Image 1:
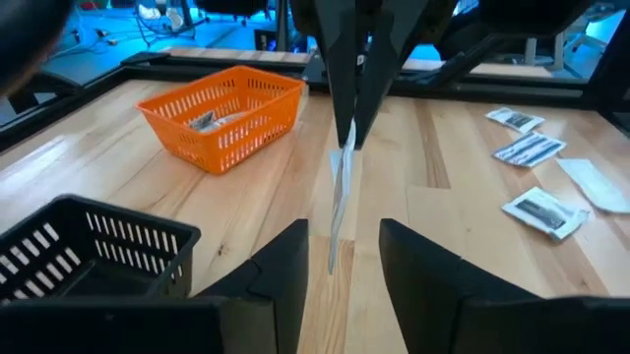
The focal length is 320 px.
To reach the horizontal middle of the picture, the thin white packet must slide left.
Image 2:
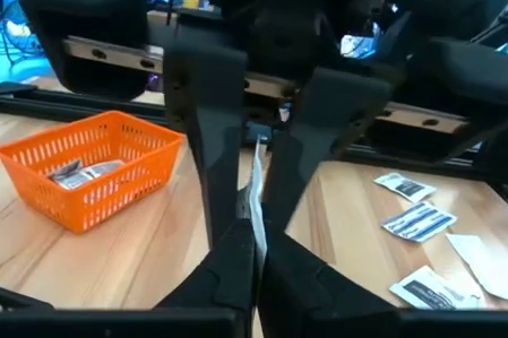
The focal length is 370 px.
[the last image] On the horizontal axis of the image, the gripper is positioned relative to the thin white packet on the left.
